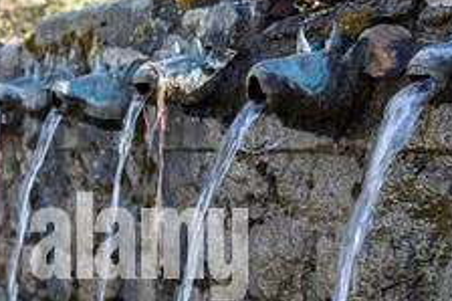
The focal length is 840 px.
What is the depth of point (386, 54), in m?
1.814
